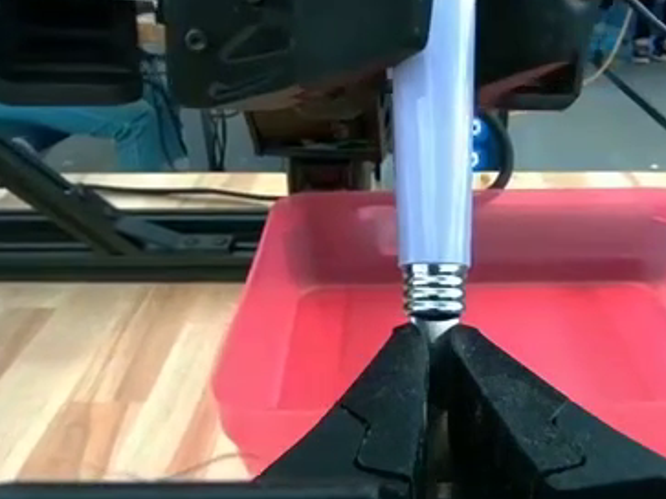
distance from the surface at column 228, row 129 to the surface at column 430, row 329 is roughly 1513 millimeters
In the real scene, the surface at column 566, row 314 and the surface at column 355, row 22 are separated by 294 millimeters, point to point.
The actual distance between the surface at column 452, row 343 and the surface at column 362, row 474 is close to 44 millimeters.
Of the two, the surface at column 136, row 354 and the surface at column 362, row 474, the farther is the surface at column 136, row 354.
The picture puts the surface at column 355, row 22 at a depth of 109 millimeters.
